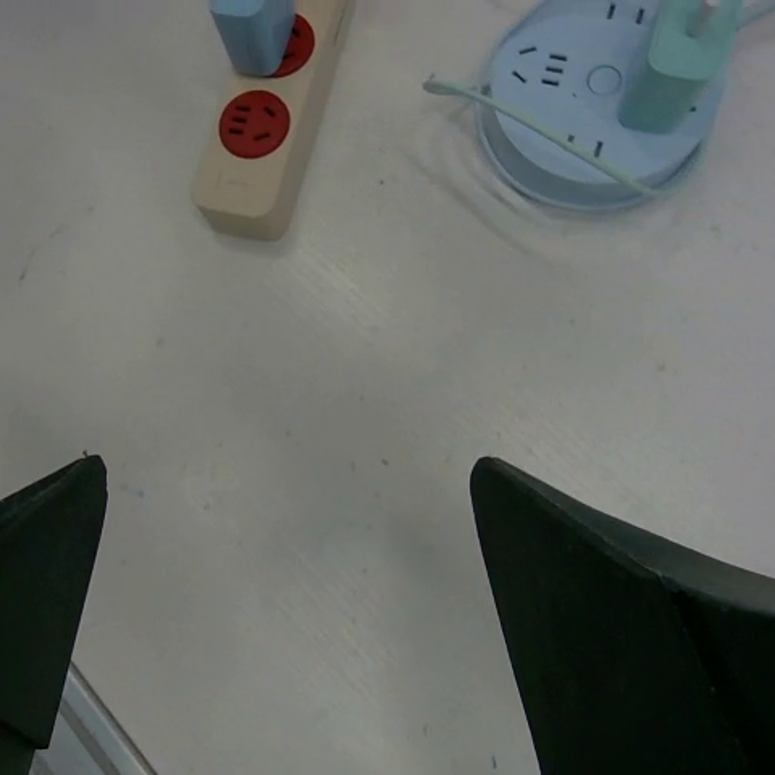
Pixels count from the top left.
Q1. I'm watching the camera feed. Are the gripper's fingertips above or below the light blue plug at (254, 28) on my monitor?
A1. below

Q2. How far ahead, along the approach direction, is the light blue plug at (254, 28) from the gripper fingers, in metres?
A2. ~0.224 metres

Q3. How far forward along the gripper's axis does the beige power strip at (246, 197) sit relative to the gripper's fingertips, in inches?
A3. ~7.5 inches

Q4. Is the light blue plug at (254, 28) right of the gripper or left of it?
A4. left

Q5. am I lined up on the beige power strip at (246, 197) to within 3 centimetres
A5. no

